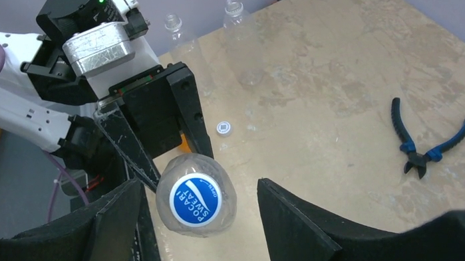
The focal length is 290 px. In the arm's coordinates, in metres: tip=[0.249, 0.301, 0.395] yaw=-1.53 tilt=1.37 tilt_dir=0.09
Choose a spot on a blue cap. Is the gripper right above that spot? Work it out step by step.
Blue cap: at (195, 198)
Going straight down, the gripper lands at: (207, 196)
Error right in the picture ~ -0.007 m
Error up in the picture ~ 0.000 m
Picture right, in the arm's axes = (cos(yaw), sin(yaw)) = (cos(-1.53), sin(-1.53)) = (0.041, -0.999)
Picture up, in the arm's axes = (-sin(yaw), cos(yaw)) = (0.999, 0.041)
Move = error right * picture right + error up * picture up = -0.007 * (0.041, -0.999) + 0.000 * (0.999, 0.041) = (0.000, 0.007) m
New position = tip + move = (0.249, 0.301) + (0.000, 0.007) = (0.249, 0.308) m
Length of the move = sqrt(0.000**2 + 0.007**2) = 0.007 m
Lined up (within 0.02 m)? 0.007 < 0.02, so yes
